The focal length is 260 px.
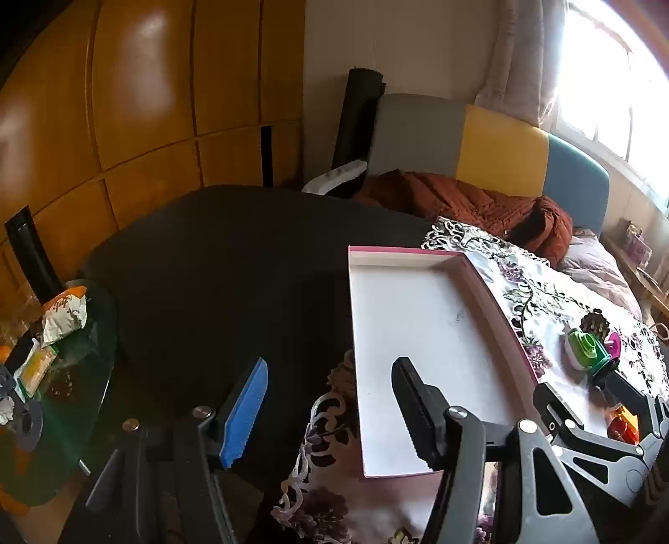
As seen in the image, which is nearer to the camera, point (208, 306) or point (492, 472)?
point (492, 472)

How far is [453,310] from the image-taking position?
0.307 metres

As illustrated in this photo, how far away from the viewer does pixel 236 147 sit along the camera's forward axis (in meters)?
0.924

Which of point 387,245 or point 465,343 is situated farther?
point 387,245

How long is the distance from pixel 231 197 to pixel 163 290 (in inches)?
14.94

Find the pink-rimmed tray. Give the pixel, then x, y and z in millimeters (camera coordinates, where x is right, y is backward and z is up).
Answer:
(418, 318), at (108, -297, -32)

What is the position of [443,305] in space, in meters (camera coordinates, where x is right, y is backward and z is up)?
(0.152, -0.316, -0.017)

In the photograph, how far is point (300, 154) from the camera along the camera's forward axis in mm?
1346

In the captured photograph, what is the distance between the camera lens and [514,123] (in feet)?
2.127

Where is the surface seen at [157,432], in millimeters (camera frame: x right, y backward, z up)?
(-57, -62, -47)

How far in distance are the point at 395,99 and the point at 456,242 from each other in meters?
0.820

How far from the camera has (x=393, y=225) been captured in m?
0.497

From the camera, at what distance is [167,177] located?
686 millimetres

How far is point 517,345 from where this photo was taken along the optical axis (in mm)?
228

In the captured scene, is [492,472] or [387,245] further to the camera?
[387,245]

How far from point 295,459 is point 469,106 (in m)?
1.188

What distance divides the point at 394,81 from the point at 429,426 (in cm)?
141.2

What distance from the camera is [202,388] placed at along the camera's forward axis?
22.1cm
